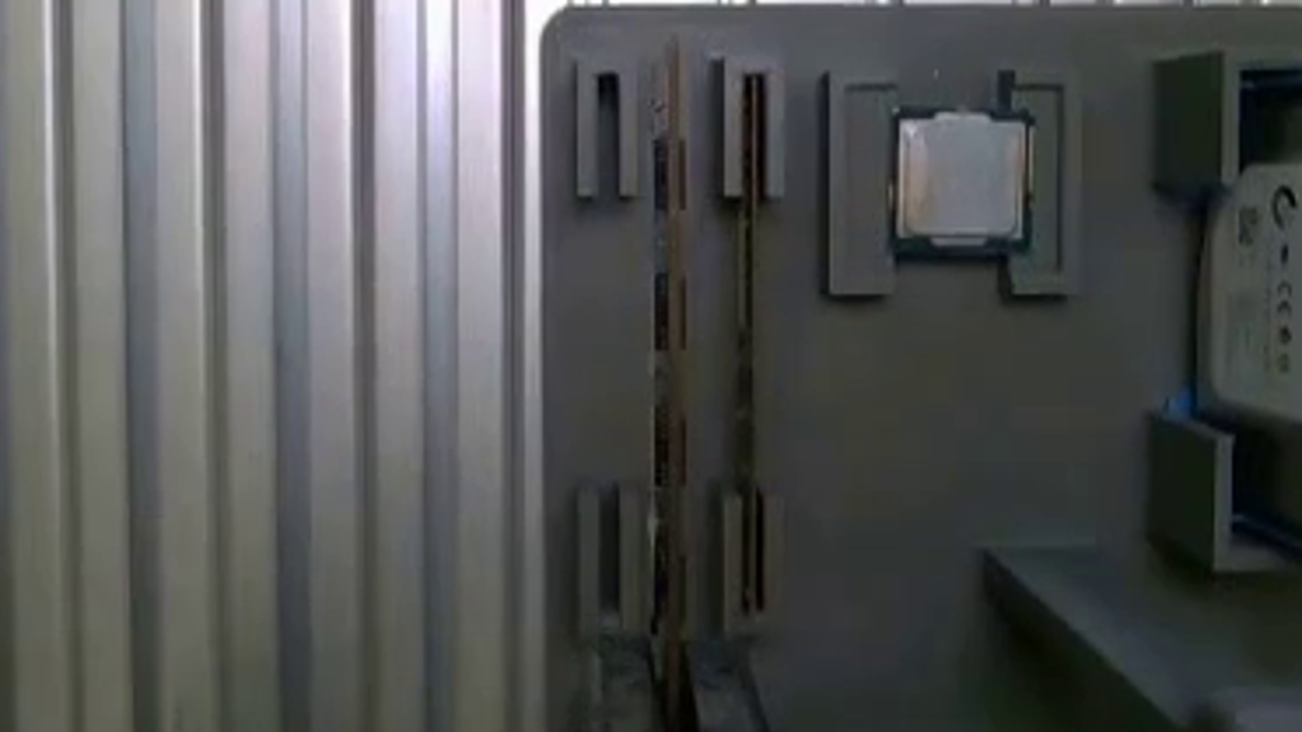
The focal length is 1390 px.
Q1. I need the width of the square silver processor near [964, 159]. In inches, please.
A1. 1.3

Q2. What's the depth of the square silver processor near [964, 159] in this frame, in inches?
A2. 13.7

